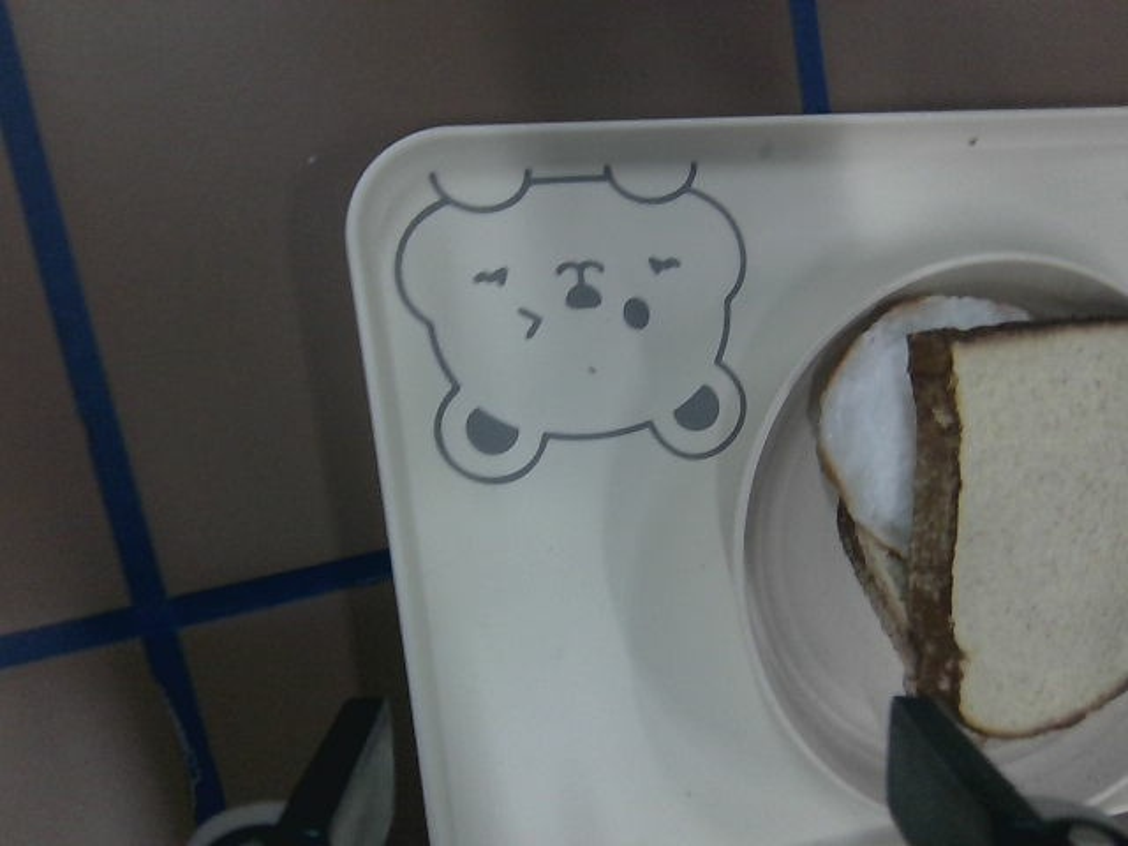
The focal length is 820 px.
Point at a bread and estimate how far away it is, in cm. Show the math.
Pixel: (1016, 603)
Endpoints: (1016, 325), (1016, 735)
Size in pixels = 735 - 325 = 410 px
Physical size: about 12.6 cm
Distance = focal length * physical size / size in pixels = 820 * 12.6 / 410 = 25.2 cm
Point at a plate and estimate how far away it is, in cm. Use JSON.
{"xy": [829, 665], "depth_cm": 27.4}
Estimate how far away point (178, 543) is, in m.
0.234
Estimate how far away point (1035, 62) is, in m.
0.287
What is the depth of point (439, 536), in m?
0.246
